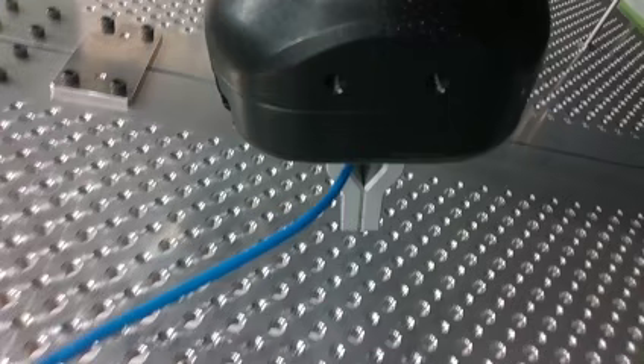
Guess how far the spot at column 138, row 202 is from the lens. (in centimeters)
25.8 centimeters

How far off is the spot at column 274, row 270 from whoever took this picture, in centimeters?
24.9 centimeters

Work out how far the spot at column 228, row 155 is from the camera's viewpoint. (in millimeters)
303 millimeters

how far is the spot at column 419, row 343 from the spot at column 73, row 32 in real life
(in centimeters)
33.5 centimeters

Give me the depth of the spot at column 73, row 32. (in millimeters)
354 millimeters

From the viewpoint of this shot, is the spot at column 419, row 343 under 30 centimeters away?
yep

